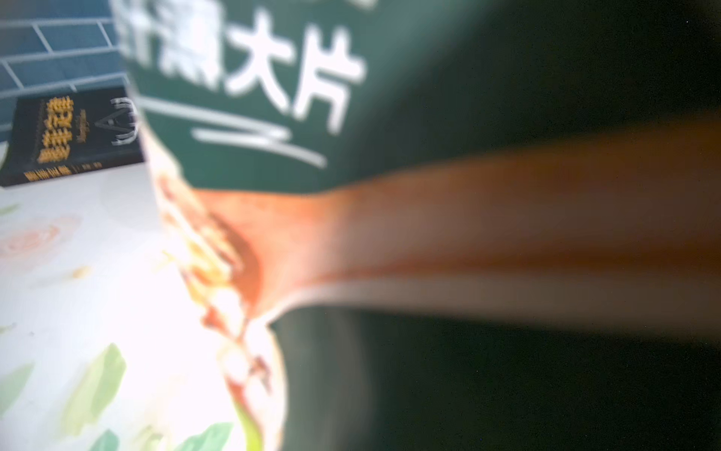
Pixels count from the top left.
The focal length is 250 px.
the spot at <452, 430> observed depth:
6.6 centimetres
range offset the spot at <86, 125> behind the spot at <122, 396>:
21.2 centimetres
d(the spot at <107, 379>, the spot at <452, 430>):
17.9 centimetres
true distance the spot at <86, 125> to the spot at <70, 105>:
5.1 centimetres
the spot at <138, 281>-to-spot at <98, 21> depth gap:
30.6 centimetres
